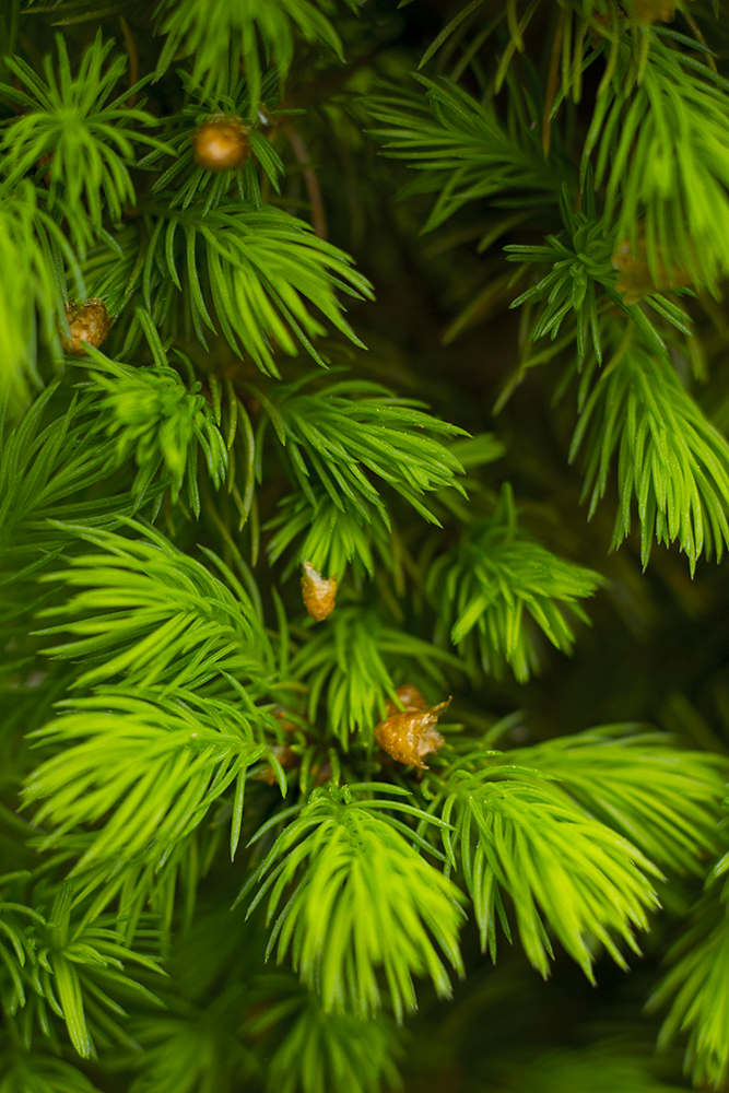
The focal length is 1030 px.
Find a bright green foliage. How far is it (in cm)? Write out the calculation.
Location: (233, 274)
Edges: (100, 255), (371, 294)
Size in the image = √((371 - 100)² + (294 - 255)²) = 274 px
Physical size ≈ 3.0 cm
Depth = focal length · physical size / size in the image = 1030 · 3.0 / 274 = 11.3 cm
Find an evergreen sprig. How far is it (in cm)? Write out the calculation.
Location: (156, 614)
Edges: (45, 579), (272, 654)
Size in the image = √((272 - 45)² + (654 - 579)²) = 239 px
Physical size ≈ 2.6 cm
Depth = focal length · physical size / size in the image = 1030 · 2.6 / 239 = 11.2 cm
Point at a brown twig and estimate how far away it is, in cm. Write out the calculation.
Location: (308, 181)
Edges: (290, 122), (326, 237)
Size in the image = √((326 - 290)² + (237 - 122)²) = 121 px
Physical size ≈ 1.6 cm
Depth = focal length · physical size / size in the image = 1030 · 1.6 / 121 = 13.6 cm
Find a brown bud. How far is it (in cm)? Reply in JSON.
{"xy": [642, 272], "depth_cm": 11.4}
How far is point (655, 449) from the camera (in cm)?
11.7
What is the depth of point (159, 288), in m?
0.119
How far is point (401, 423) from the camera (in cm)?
11.8
